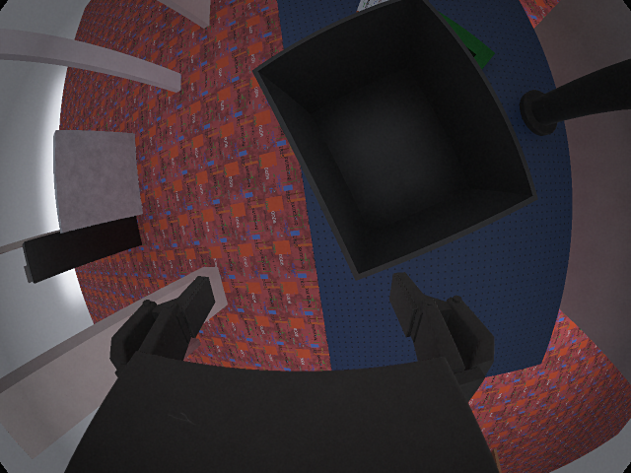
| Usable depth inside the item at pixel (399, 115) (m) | 0.200 meters |
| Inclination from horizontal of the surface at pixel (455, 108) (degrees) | 90° |
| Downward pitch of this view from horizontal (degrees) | 70° |
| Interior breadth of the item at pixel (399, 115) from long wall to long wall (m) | 0.200 meters |
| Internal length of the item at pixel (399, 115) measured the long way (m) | 0.243 meters |
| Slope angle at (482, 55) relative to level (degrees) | 0° |
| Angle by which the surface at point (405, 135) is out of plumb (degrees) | 90° |
